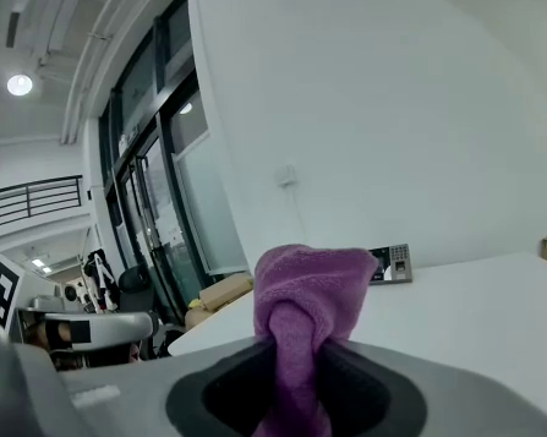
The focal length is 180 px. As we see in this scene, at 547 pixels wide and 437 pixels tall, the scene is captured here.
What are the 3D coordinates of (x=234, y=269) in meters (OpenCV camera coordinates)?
(-0.354, 0.449, 1.595)

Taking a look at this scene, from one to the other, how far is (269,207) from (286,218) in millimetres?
108

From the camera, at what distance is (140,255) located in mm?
2675

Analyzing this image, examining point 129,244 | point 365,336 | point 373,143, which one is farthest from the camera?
point 129,244

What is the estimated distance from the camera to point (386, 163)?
0.66 meters

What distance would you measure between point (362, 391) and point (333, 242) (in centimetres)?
79.0

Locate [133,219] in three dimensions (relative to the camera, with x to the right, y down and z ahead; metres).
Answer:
(-2.176, -0.044, 2.598)

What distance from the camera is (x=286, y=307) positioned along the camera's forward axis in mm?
94

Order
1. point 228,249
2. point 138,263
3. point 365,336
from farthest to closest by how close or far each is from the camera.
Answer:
point 138,263 → point 228,249 → point 365,336

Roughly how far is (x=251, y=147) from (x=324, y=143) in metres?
0.38

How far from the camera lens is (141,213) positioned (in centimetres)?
229.6

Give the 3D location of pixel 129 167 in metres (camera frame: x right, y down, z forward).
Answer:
(-2.061, -0.788, 2.351)

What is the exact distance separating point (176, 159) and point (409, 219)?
2.06 m

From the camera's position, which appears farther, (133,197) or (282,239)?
(133,197)

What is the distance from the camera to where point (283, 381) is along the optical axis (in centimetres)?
7.8

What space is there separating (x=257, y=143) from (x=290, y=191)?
30.6 cm

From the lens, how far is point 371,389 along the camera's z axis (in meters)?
0.05

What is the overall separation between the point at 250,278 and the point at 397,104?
107.6 cm

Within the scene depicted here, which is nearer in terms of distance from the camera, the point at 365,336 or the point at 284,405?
the point at 284,405

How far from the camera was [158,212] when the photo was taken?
2.15 meters

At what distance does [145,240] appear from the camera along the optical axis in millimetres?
2278

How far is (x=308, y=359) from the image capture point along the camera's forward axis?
0.266 ft
